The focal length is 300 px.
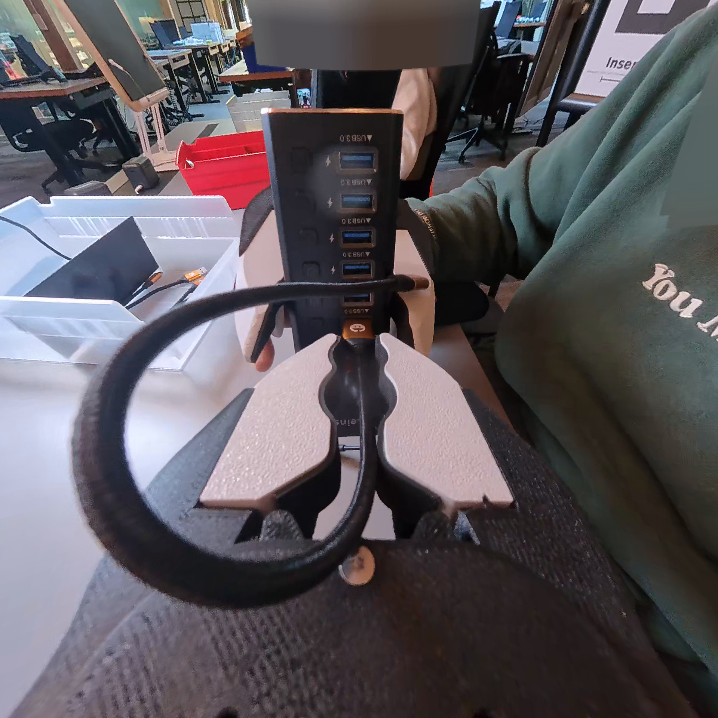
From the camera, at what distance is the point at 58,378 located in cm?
32.5

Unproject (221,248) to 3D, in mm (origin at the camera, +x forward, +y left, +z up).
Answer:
(421, 192, 155)

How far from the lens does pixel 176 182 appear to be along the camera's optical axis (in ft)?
2.73

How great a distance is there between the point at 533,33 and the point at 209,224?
22.337 ft

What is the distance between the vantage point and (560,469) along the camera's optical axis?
0.735ft

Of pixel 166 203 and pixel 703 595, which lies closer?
pixel 703 595

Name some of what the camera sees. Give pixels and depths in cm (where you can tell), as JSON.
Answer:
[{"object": "grey table", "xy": [39, 466], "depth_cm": 25.9}, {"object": "black USB hub", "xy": [330, 217], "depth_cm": 12.0}, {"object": "red bin", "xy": [221, 171], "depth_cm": 61.7}, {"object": "white bin", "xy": [97, 322], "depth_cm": 26.6}, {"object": "black braided USB cable", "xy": [116, 427]}]

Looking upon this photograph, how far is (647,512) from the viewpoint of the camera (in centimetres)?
18.1

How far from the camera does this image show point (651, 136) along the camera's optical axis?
21.8cm

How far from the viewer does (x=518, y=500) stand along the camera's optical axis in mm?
64

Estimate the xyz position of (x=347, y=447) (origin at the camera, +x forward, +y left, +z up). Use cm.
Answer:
(25.6, 1.0, -7.5)

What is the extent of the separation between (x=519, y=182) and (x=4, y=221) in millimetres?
621

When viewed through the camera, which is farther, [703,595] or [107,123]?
[107,123]

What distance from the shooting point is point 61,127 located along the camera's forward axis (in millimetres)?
2568

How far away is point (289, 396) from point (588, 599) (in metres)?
0.08

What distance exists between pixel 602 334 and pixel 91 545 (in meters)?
0.40

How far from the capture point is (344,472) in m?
0.24
